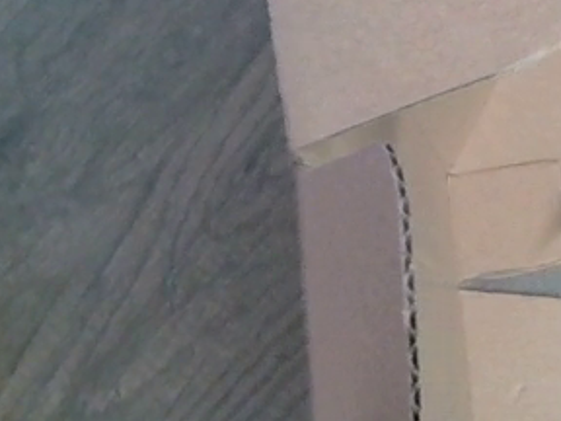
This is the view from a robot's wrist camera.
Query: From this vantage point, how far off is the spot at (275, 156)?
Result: It's 412 millimeters away.
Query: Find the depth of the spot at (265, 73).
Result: I'd say 423 millimeters.
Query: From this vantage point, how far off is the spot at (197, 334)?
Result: I'd estimate 403 millimeters.
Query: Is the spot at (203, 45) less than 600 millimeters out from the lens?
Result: Yes.
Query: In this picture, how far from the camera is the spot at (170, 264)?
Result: Roughly 415 millimeters from the viewpoint.
